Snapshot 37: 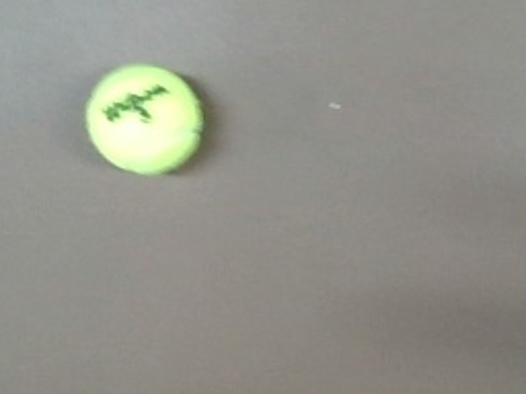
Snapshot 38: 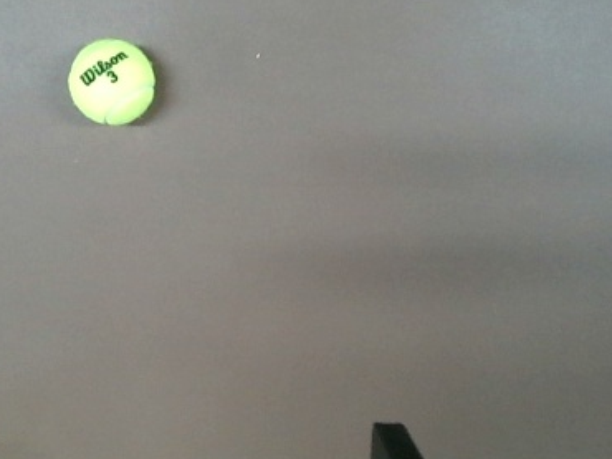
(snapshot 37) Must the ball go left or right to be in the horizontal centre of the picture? Right.
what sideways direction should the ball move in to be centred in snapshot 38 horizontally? Right.
